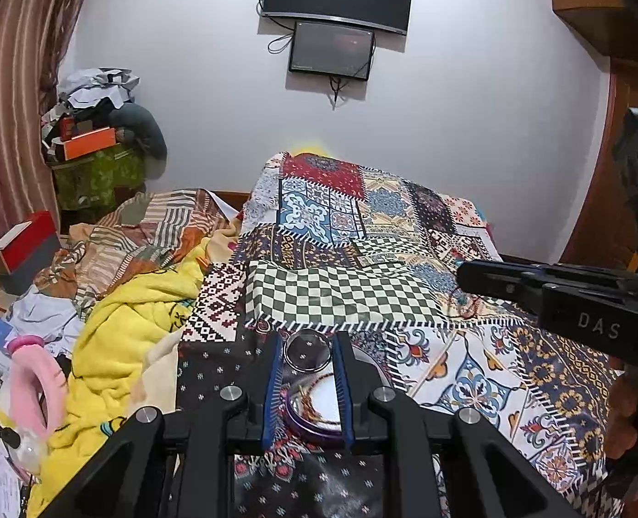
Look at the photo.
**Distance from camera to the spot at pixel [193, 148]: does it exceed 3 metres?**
no

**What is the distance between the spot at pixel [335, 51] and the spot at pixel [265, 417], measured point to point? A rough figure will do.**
roughly 1.5 metres

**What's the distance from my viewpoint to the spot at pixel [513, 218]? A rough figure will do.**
roughly 1.7 metres

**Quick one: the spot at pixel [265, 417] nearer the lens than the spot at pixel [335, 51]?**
yes

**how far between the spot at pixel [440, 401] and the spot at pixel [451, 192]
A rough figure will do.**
roughly 1.6 metres

